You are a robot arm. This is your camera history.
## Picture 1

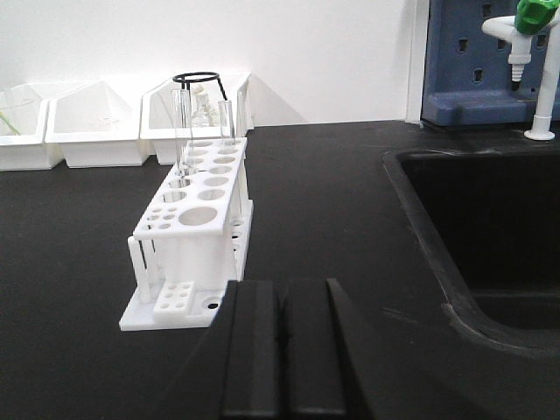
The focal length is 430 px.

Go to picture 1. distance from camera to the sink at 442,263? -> About 43.1 cm.
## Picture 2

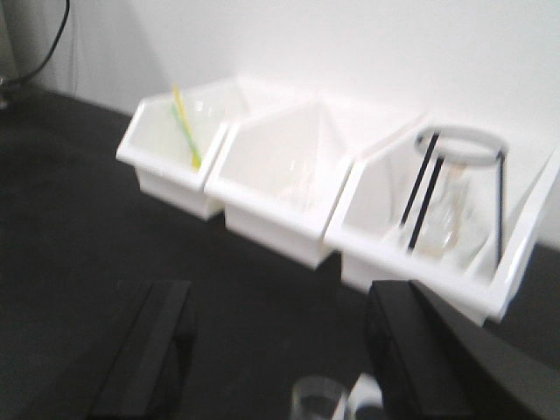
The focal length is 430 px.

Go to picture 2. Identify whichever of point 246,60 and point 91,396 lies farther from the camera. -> Point 246,60.
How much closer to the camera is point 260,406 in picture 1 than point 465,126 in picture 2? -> 45.9 cm.
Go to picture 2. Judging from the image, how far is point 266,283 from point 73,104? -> About 75.8 cm.
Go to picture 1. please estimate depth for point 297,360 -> About 8.3 cm.
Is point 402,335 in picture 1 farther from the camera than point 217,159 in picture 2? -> No.
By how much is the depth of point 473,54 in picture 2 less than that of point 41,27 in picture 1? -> 35.9 cm.
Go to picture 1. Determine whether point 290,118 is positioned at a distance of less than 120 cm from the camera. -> Yes.
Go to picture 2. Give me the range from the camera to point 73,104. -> About 97.0 cm.
